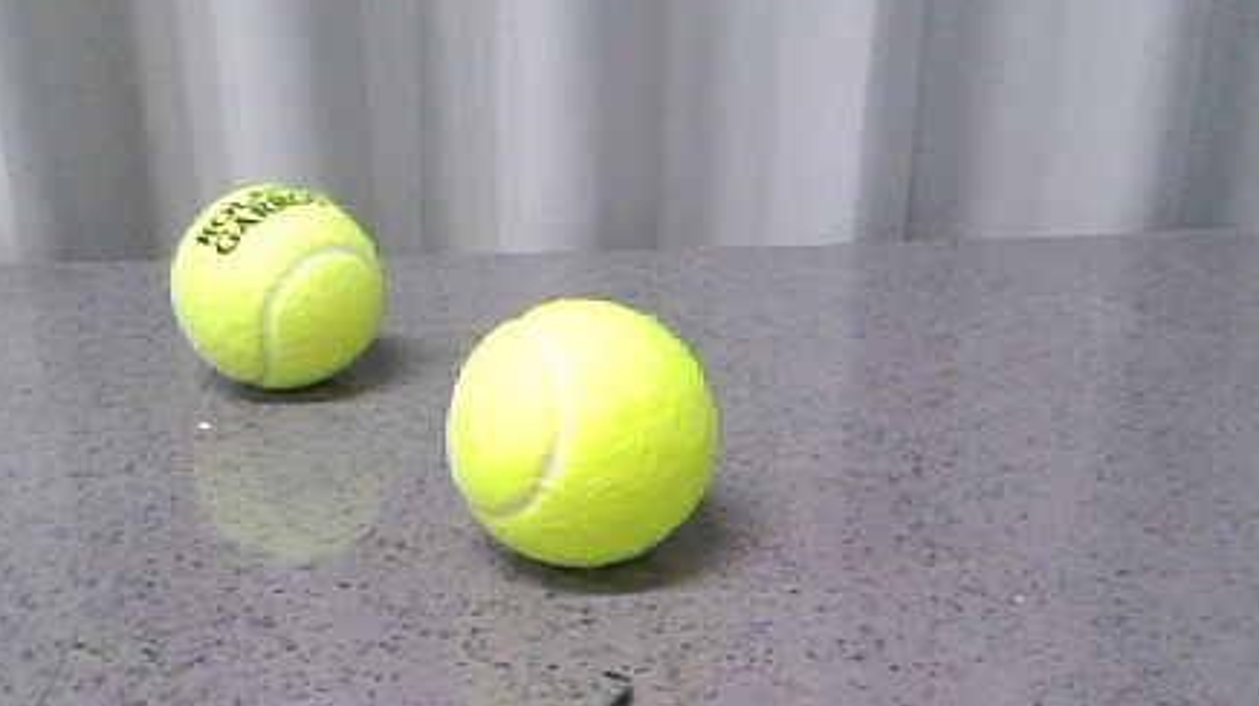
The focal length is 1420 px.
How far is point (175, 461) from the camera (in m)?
0.419
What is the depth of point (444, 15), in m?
0.620
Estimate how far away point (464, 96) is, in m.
0.634
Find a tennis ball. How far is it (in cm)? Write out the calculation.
Location: (583, 406)
Edge pixels: (447, 432), (716, 432)
Size in the image = 716 − 447 = 269 px
True size ≈ 6.5 cm
Depth = focal length × true size ÷ size in the image = 1420 × 6.5 ÷ 269 = 34.3 cm
